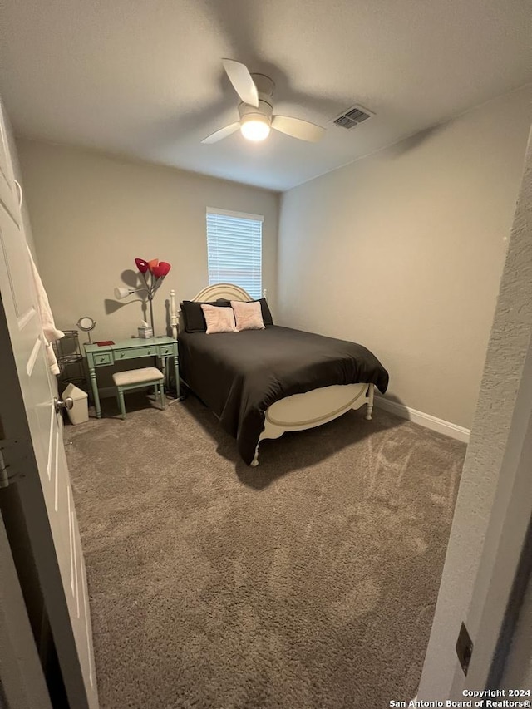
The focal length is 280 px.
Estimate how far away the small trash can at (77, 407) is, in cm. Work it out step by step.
Endpoints: (69, 383), (83, 423)
Actual span ≈ 38.8 cm
Span in the image = sqrt((83 - 69)^2 + (423 - 383)^2) = 42 px
Distance from the camera = focal length * actual span / span in the image = 280 * 38.8 / 42 = 258.7 cm
